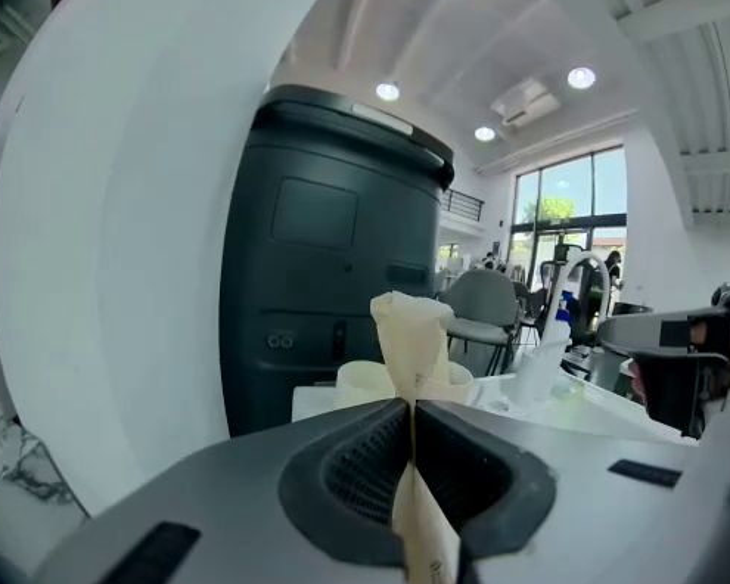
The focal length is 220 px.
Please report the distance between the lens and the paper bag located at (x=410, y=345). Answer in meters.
0.108 meters
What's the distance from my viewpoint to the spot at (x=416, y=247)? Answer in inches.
20.0 inches
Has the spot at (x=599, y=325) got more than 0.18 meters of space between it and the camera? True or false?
true
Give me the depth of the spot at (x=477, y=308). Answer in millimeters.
1028 millimeters
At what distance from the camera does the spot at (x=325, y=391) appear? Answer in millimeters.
351 millimeters
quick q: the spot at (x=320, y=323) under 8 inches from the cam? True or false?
false
